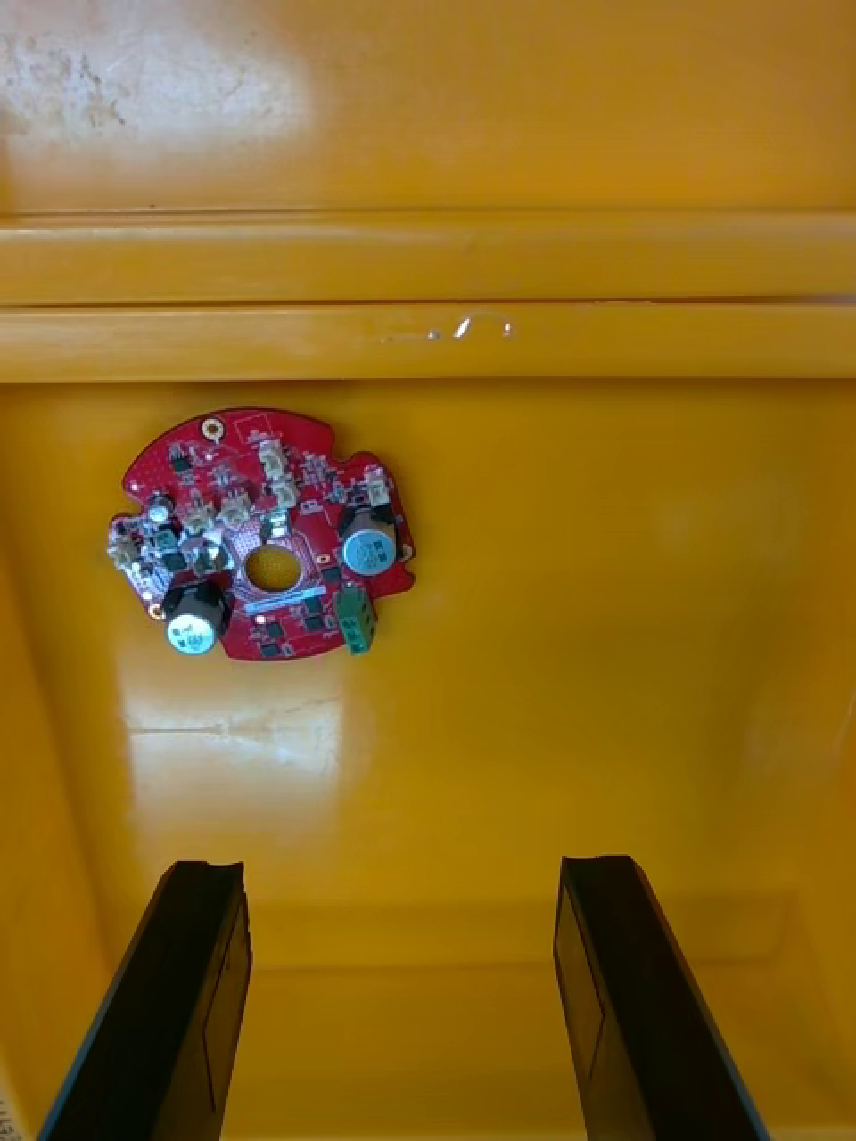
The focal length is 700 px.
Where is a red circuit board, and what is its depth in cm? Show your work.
Position in the image: (200, 473)
Opposite edges: (109, 534), (411, 534)
Apparent size = 411 − 109 = 302 px
Real size ≈ 9.4 cm
Distance from the camera = focal length × real size ÷ apparent size = 700 × 9.4 ÷ 302 = 21.8 cm
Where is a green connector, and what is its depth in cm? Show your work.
Position in the image: (355, 612)
Opposite edges: (346, 587), (366, 650)
Apparent size = √((366 − 346)² + (650 − 587)²) = 66 px
Real size ≈ 2.1 cm
Distance from the camera = focal length × real size ÷ apparent size = 700 × 2.1 ÷ 66 = 22.3 cm
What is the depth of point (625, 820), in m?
0.28
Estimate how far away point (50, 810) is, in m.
0.26
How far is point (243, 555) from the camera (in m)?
0.22
